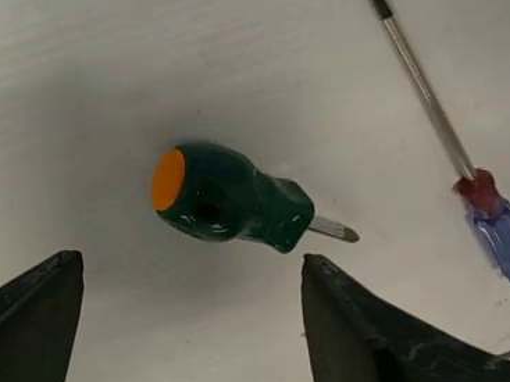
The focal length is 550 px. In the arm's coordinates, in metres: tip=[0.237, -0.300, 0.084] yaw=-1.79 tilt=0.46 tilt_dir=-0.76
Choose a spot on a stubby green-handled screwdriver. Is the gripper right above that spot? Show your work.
Stubby green-handled screwdriver: at (211, 195)
Where the gripper would land: (164, 199)
Offset right in the picture ≈ 0.015 m
Offset up in the picture ≈ 0.002 m
Picture right, in the arm's axes = (cos(yaw), sin(yaw)) = (cos(-1.79), sin(-1.79)) = (-0.217, -0.976)
Picture up, in the arm's axes = (-sin(yaw), cos(yaw)) = (0.976, -0.217)
Move = offset right × picture right + offset up × picture up = 0.015 × (-0.217, -0.976) + 0.002 × (0.976, -0.217) = (-0.001, -0.015) m
Goal = tip + move = (0.237, -0.300) + (-0.001, -0.015) = (0.236, -0.315) m
Distance to move = √((-0.001)² + (-0.015)²) = 0.015 m
Lined up (within 0.02 m)? 0.015 < 0.02, so yes
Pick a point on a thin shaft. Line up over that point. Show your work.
Thin shaft: at (439, 121)
Where the gripper would land: (164, 199)
Offset right in the picture ≈ 0.116 m
Offset up in the picture ≈ 0.011 m
Picture right, in the arm's axes = (cos(yaw), sin(yaw)) = (cos(-1.79), sin(-1.79)) = (-0.217, -0.976)
Picture up, in the arm's axes = (-sin(yaw), cos(yaw)) = (0.976, -0.217)
Move = offset right × picture right + offset up × picture up = 0.116 × (-0.217, -0.976) + 0.011 × (0.976, -0.217) = (-0.014, -0.116) m
Goal = tip + move = (0.237, -0.300) + (-0.014, -0.116) = (0.223, -0.416) m
Distance to move = √((-0.014)² + (-0.116)²) = 0.117 m
Lined up before moving (within 0.02 m)? 0.117 ≥ 0.02, so no
